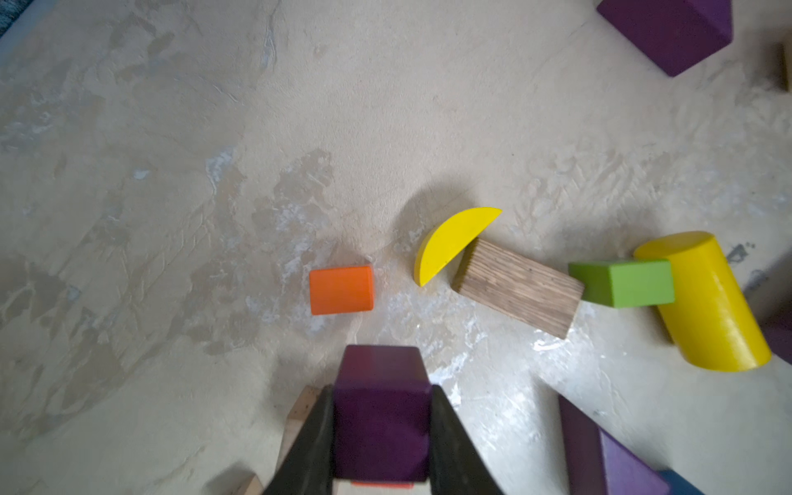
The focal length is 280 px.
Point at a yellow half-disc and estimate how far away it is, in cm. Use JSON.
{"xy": [450, 244], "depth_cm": 13.0}
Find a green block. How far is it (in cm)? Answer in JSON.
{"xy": [624, 283], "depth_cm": 12.5}
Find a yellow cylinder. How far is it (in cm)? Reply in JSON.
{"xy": [706, 304], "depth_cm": 12.7}
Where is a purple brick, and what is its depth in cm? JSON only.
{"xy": [381, 385], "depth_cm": 8.3}
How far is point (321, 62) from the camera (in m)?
0.153
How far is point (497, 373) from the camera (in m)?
0.152
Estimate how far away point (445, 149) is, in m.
0.152
